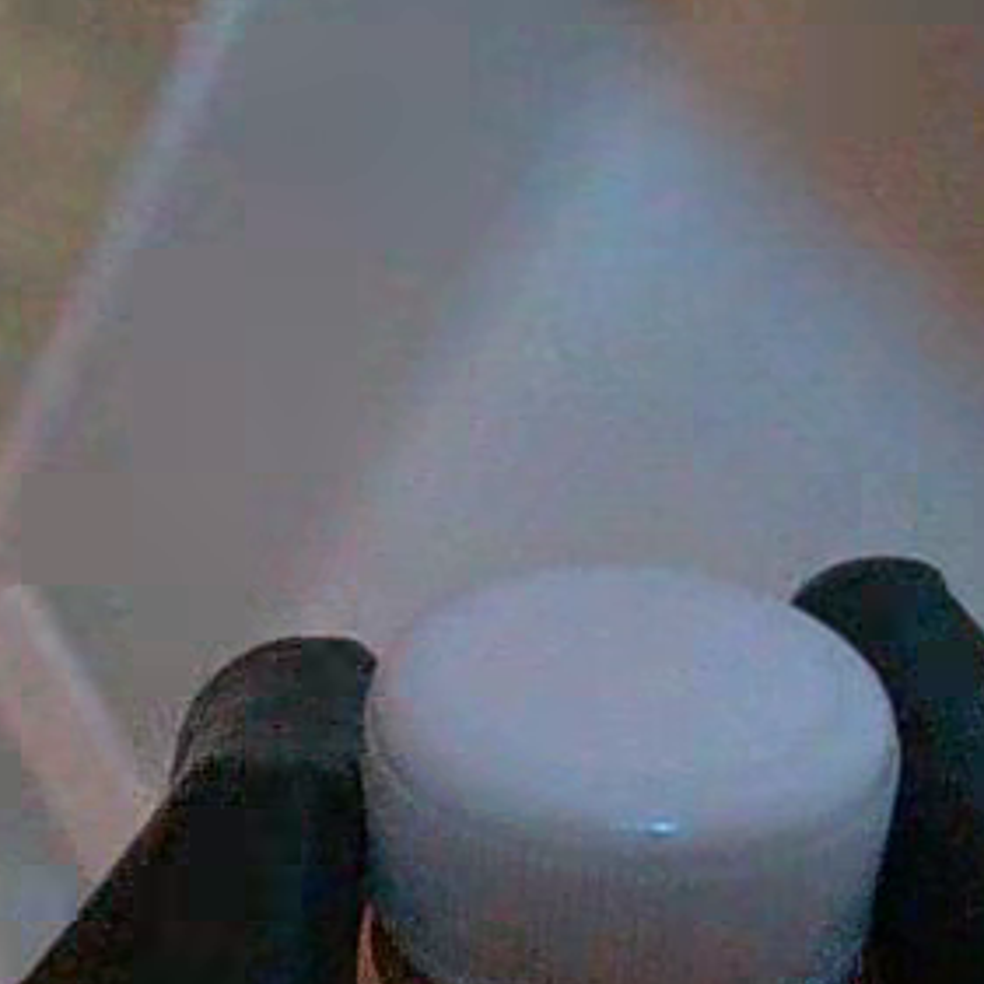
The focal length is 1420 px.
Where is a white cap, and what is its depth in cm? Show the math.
Position in the image: (628, 765)
Edge pixels: (372, 836), (884, 836)
Size in the image = 884 - 372 = 512 px
Actual size ≈ 2.6 cm
Depth = focal length * actual size / size in the image = 1420 * 2.6 / 512 = 7.2 cm
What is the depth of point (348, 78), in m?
0.236
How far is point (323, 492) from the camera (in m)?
0.305
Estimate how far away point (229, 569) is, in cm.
30.9
